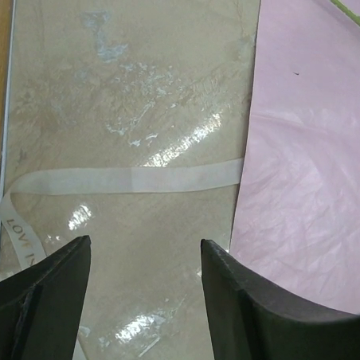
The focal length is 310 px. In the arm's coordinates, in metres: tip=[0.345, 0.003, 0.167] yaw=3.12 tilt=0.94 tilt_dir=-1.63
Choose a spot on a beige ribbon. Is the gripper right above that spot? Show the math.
Beige ribbon: pixel (134, 179)
Where the gripper would land: (141, 234)
Offset right in the picture ≈ -0.008 m
Offset up in the picture ≈ 0.053 m
Picture right, in the arm's axes = (cos(yaw), sin(yaw)) = (cos(3.12), sin(3.12)) = (-1.000, 0.022)
Picture up, in the arm's axes = (-sin(yaw), cos(yaw)) = (-0.022, -1.000)
Move = offset right × picture right + offset up × picture up = -0.008 × (-1.000, 0.022) + 0.053 × (-0.022, -1.000) = (0.007, -0.053) m
New position = tip + move = (0.345, 0.003) + (0.007, -0.053) = (0.352, -0.050) m
Length of the move = √(0.007² + (-0.053)²) = 0.053 m
Lined up (within 0.02 m)? 0.053 ≥ 0.02, so no
